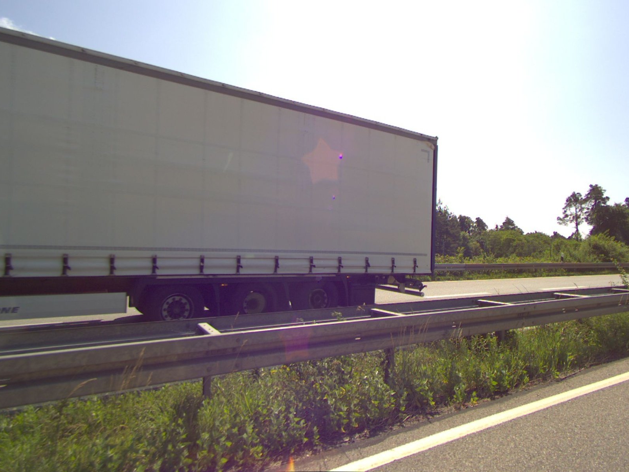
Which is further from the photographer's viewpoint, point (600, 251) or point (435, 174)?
point (600, 251)

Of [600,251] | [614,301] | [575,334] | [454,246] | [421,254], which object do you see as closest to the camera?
[575,334]

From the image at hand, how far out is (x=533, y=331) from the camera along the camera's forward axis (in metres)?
5.61

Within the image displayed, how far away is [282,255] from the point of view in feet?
22.9

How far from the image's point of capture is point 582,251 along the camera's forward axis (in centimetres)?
2585

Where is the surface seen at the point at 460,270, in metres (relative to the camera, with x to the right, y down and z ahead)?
(3.61, 0.82, 9.44)

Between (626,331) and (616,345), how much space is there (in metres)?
0.60

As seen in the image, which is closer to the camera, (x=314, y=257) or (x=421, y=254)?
(x=314, y=257)

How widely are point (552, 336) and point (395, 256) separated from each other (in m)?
3.51

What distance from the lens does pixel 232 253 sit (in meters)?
6.51

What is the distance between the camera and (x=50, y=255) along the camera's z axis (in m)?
5.23

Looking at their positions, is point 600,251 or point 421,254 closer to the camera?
point 421,254

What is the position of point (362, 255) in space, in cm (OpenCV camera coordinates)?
(101, 39, 799)

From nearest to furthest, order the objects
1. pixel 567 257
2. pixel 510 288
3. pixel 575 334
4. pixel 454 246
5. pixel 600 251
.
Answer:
pixel 575 334, pixel 454 246, pixel 510 288, pixel 567 257, pixel 600 251

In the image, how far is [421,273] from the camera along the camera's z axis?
8.81 m

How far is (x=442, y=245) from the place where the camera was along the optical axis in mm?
9125

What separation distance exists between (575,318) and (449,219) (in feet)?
13.2

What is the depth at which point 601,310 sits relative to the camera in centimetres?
599

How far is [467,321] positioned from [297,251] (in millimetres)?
3512

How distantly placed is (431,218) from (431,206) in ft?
0.93

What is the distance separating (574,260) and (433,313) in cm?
2281

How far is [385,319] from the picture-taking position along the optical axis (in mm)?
4240

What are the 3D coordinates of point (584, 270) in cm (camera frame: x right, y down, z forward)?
(1654, 203, 2318)
